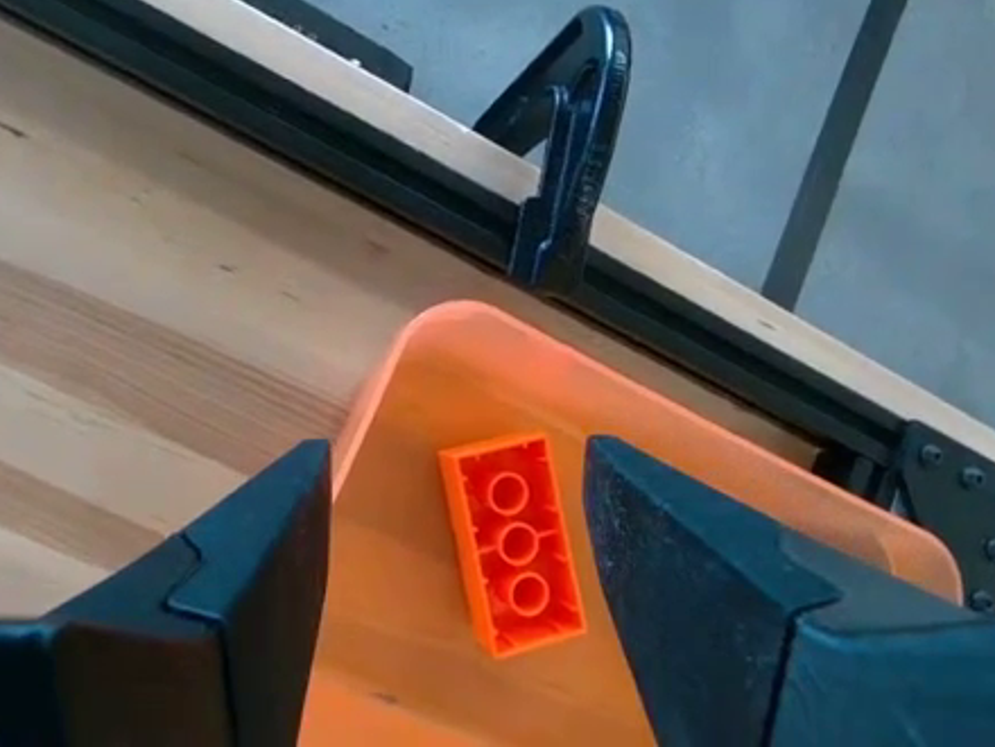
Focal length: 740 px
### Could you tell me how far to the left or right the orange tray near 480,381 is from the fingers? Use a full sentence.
The lateral offset of the orange tray near 480,381 from the gripper fingertips is 1.8cm to the right.

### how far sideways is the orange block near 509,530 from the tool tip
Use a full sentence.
Centering the tool tip on the orange block near 509,530 calls for a sideways translation of 2.6cm to the right.

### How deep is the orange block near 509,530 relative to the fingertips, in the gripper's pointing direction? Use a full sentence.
Moving straight along its axis, the tool tip reaches the level of the orange block near 509,530 after 10.5cm.

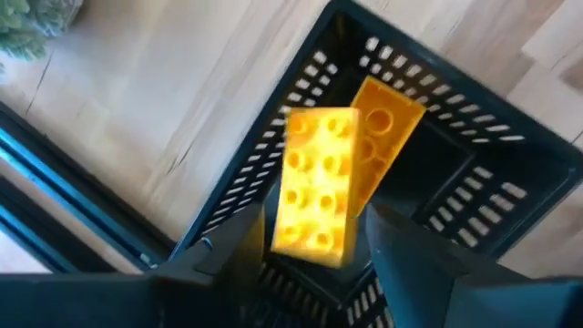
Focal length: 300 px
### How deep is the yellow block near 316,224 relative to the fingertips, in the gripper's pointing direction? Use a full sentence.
Moving straight along its axis, the tool tip reaches the level of the yellow block near 316,224 after 1.4cm.

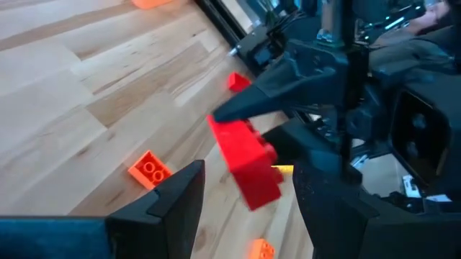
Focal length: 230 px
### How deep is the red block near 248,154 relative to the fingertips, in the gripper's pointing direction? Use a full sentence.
Moving straight along its axis, the tool tip reaches the level of the red block near 248,154 after 0.6cm.

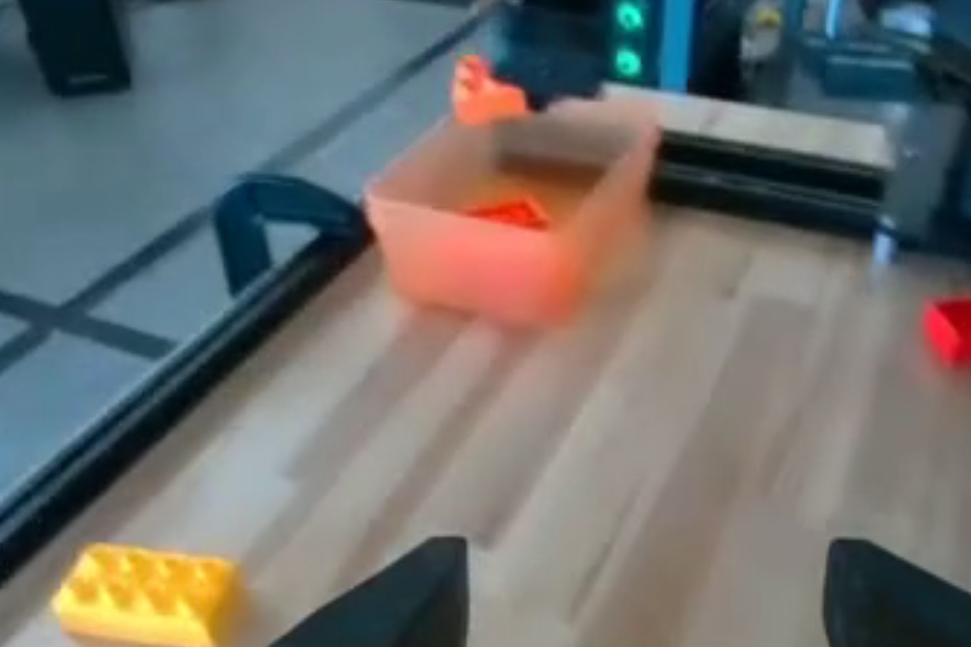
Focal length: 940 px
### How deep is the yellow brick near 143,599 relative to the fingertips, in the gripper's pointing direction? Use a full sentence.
Moving straight along its axis, the tool tip reaches the level of the yellow brick near 143,599 after 22.4cm.

